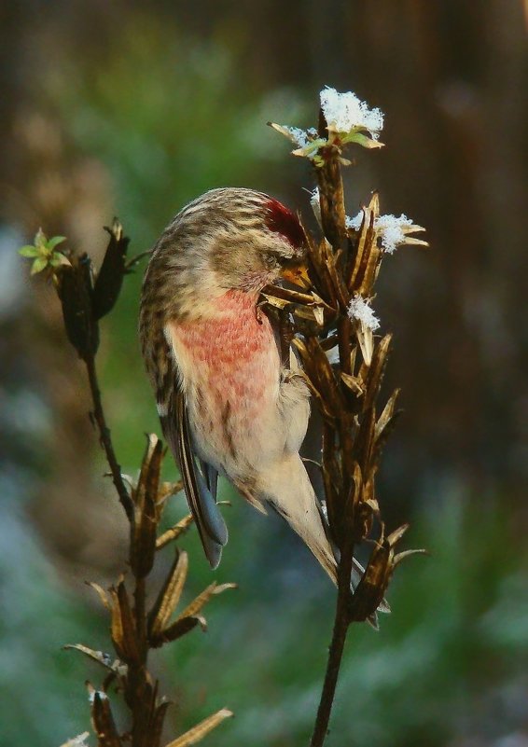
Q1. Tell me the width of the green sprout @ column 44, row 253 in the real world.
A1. 12 millimetres

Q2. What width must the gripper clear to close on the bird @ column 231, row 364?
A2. 44 millimetres

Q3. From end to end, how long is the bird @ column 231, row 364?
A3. 125 millimetres

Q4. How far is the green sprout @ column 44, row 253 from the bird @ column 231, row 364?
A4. 87 millimetres

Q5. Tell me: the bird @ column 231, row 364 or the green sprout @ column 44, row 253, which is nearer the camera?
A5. The green sprout

